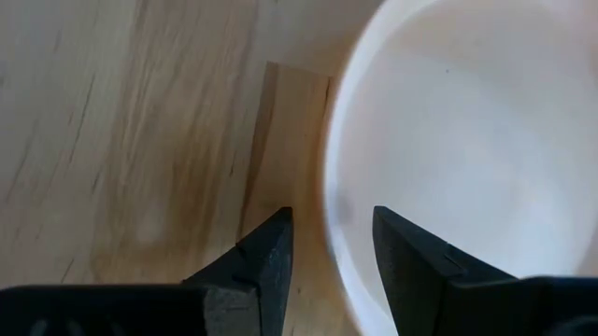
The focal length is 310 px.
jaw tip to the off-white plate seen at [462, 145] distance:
7.1cm.
